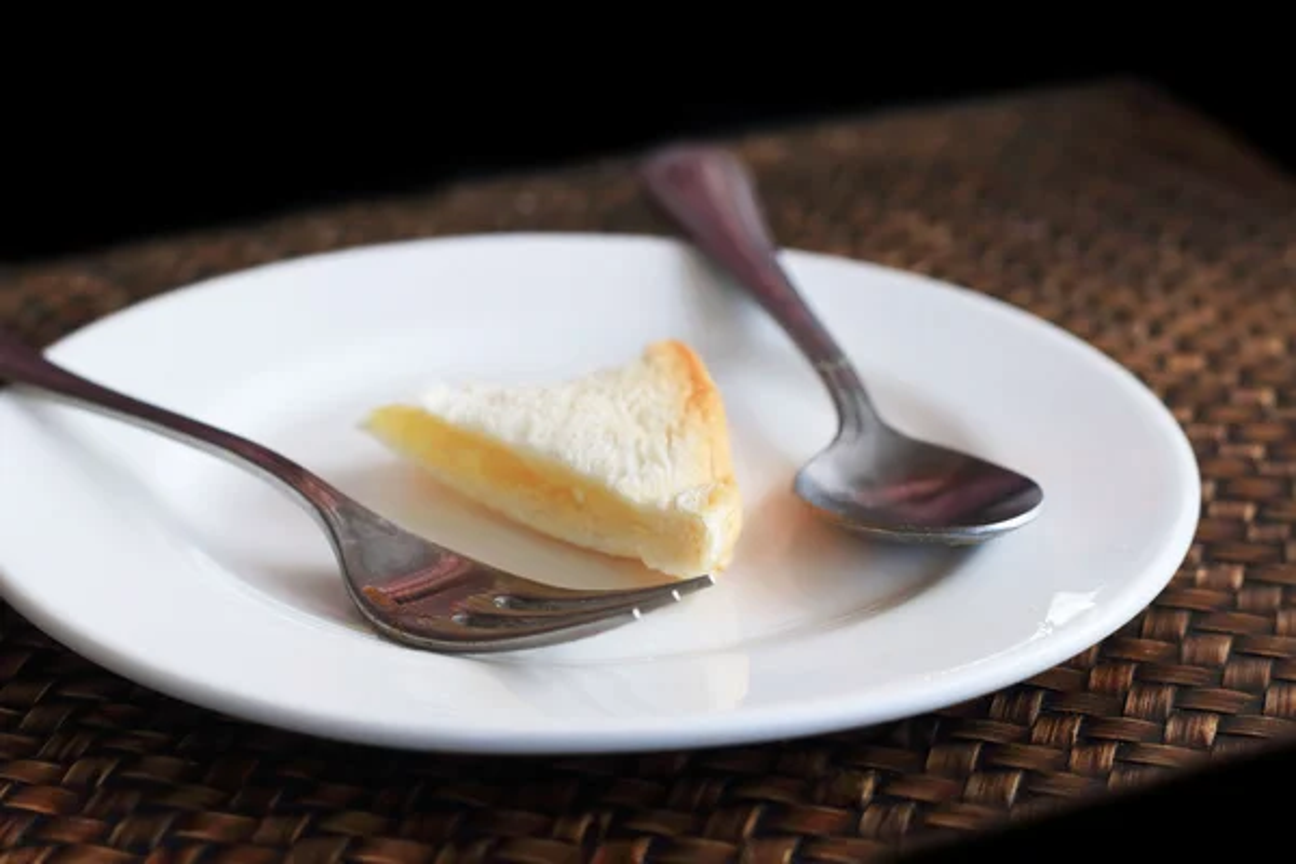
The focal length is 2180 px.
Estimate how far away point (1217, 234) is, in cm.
47.2
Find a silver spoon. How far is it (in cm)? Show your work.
Location: (862, 439)
Endpoints: (659, 150), (962, 543)
Apparent size = sqrt((962 - 659)**2 + (543 - 150)**2) = 496 px
Actual size ~ 8.1 cm
Distance from the camera = focal length * actual size / apparent size = 2180 * 8.1 / 496 = 35.6 cm
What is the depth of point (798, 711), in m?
0.282
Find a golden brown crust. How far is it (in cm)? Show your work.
Location: (705, 437)
Endpoints: (677, 340), (729, 562)
Apparent size = sqrt((729 - 677)**2 + (562 - 340)**2) = 228 px
Actual size ~ 3.7 cm
Distance from the camera = focal length * actual size / apparent size = 2180 * 3.7 / 228 = 35.4 cm
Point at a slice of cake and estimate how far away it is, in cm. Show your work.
Location: (590, 459)
Endpoints: (370, 415), (737, 489)
Apparent size = sqrt((737 - 370)**2 + (489 - 415)**2) = 374 px
Actual size ~ 6.0 cm
Distance from the camera = focal length * actual size / apparent size = 2180 * 6.0 / 374 = 35.0 cm
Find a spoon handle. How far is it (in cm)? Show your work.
Location: (750, 258)
Endpoints: (668, 147), (873, 422)
Apparent size = sqrt((873 - 668)**2 + (422 - 147)**2) = 343 px
Actual size ~ 6.8 cm
Distance from the camera = focal length * actual size / apparent size = 2180 * 6.8 / 343 = 43.2 cm
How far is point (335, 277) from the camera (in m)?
0.406
